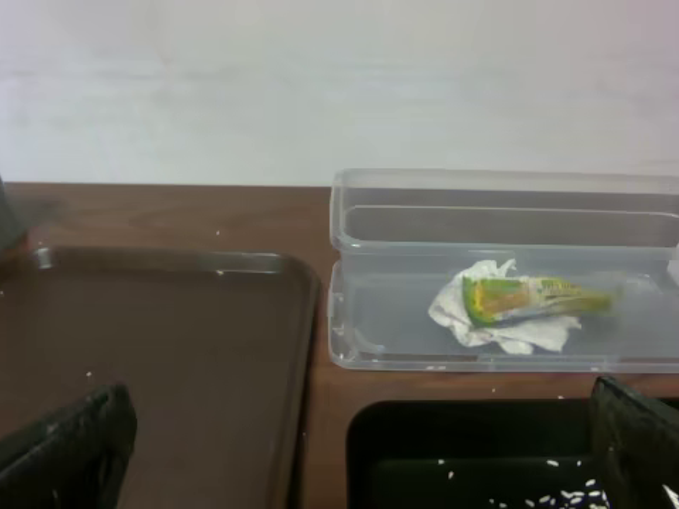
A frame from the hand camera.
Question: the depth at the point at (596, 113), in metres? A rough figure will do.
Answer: 0.56 m

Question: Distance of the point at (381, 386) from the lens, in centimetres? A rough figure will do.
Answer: 32 cm

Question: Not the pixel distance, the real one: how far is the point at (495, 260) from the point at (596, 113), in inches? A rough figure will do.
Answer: 13 in

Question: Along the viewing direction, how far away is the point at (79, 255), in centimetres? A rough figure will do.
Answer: 46 cm

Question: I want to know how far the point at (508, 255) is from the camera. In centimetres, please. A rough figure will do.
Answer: 35 cm

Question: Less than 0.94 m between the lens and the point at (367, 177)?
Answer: yes

